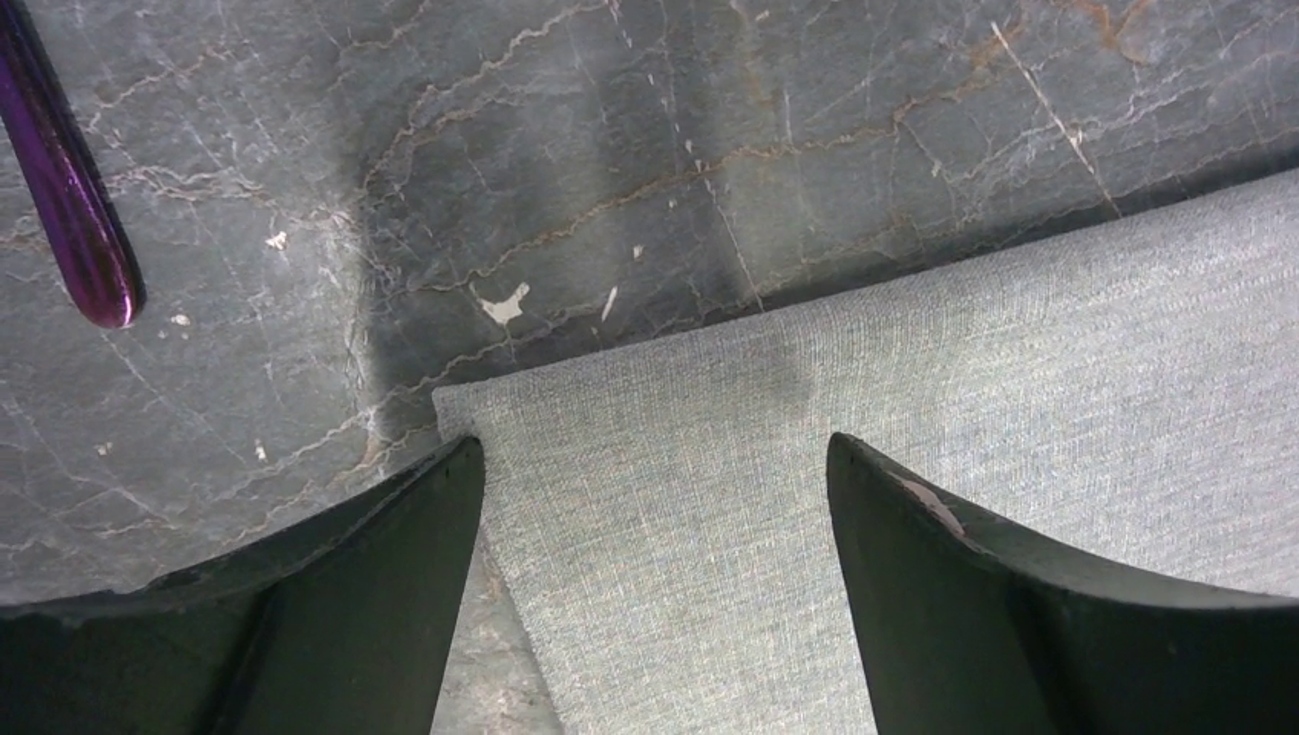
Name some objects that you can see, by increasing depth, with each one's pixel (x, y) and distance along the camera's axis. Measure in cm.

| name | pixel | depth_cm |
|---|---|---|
| purple metallic utensil | [91, 250] | 12.5 |
| gray cloth | [656, 525] | 17.3 |

